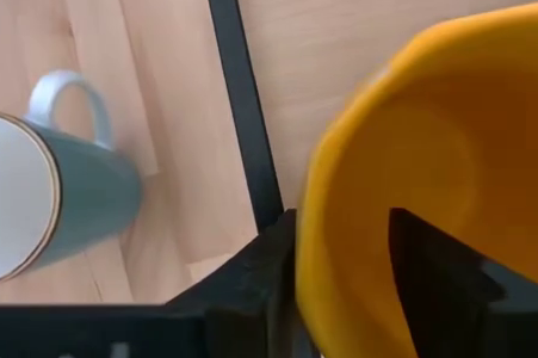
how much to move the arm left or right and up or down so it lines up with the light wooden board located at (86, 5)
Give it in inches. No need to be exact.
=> left: 8 / up: 2
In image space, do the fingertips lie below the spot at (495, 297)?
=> no
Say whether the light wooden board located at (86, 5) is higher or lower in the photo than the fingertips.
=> higher
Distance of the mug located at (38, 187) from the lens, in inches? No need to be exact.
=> 8
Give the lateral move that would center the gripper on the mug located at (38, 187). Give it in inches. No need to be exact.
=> left: 6
